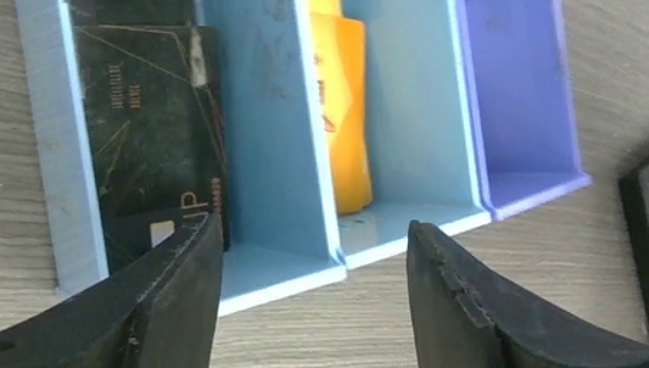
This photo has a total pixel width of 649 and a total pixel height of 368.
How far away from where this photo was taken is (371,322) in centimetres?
30.9

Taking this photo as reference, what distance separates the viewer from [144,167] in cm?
22.2

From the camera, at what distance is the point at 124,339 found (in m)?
0.078

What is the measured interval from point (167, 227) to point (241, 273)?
4.2 centimetres

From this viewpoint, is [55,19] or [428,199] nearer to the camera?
[55,19]

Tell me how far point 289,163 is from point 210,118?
41 mm

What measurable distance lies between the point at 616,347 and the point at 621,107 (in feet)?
1.419

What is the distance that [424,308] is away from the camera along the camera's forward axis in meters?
0.115

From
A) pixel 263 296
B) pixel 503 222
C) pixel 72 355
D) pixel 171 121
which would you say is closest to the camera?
pixel 72 355

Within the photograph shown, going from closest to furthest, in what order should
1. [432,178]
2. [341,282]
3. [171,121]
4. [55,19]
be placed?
[55,19] < [171,121] < [432,178] < [341,282]

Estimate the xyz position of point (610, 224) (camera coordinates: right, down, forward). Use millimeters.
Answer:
(205, 29, 444)

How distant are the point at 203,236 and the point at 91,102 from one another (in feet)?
0.344

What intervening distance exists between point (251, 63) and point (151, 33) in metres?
0.038

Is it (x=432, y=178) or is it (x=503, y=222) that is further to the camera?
(x=503, y=222)

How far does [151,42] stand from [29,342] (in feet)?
0.534

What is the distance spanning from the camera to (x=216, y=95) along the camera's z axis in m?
0.234

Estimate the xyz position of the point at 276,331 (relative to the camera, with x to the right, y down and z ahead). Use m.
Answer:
(-0.021, 0.064, 0.276)

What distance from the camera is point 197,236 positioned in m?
0.130

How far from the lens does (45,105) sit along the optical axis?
7.61 inches

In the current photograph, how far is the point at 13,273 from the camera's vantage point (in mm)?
213

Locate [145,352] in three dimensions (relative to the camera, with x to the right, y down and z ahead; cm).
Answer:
(-2.3, 2.2, 8.1)

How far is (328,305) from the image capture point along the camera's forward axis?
294 mm
